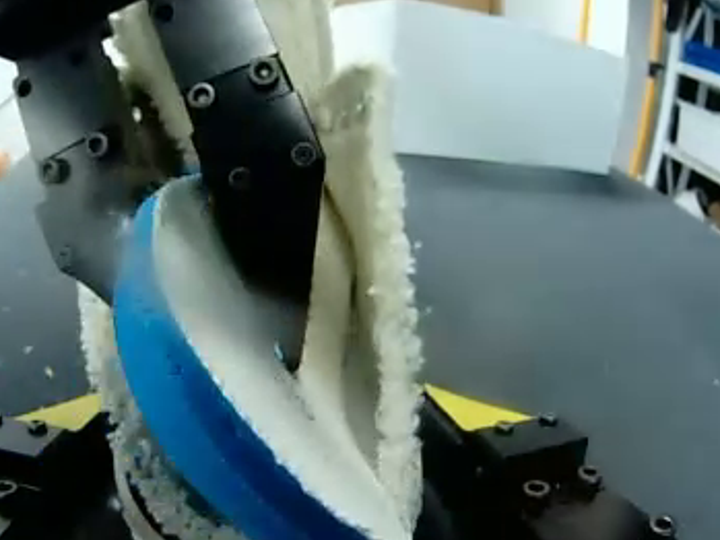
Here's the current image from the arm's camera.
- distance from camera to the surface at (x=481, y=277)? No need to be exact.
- 22 cm.
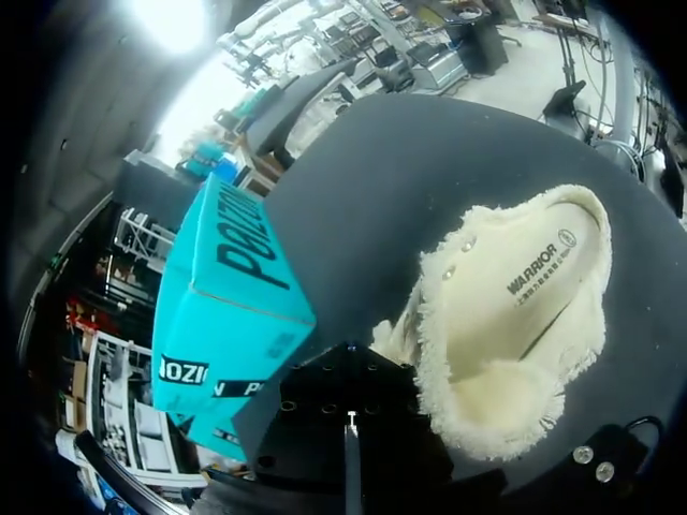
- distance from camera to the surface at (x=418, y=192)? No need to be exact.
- 25 cm.
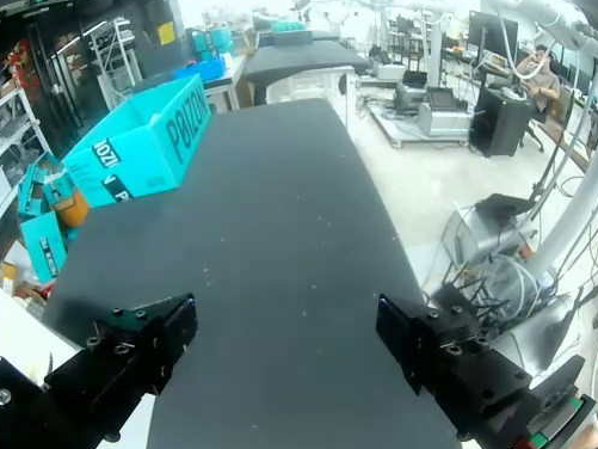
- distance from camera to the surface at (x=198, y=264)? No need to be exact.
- 36 cm.
